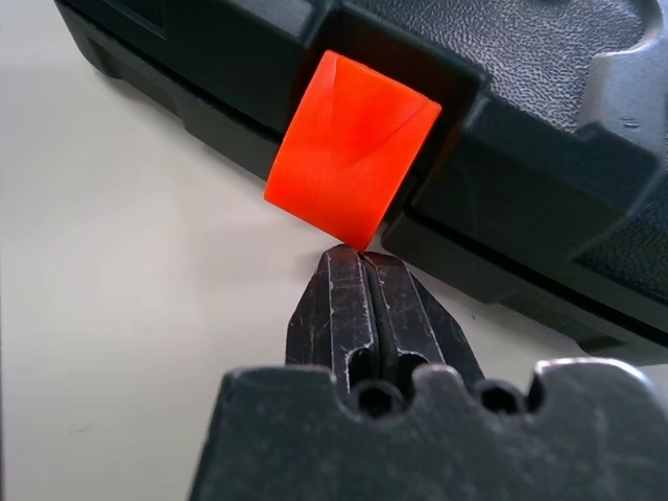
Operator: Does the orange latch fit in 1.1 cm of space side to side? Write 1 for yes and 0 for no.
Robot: 0
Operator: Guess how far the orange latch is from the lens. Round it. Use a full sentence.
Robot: In camera coordinates, the orange latch has a depth of 8 cm.
